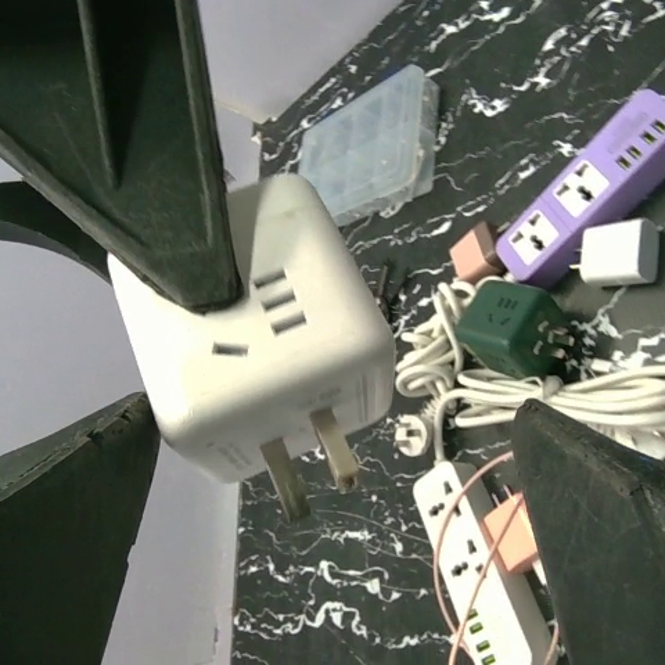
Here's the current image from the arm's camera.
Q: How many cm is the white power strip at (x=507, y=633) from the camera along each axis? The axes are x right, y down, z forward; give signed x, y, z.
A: (11.3, 20.3, 40.8)
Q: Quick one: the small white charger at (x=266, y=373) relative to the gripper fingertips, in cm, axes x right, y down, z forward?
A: (-1.4, -1.0, -1.8)
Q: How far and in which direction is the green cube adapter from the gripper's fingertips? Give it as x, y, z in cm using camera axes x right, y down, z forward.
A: (12.2, -2.6, 27.5)
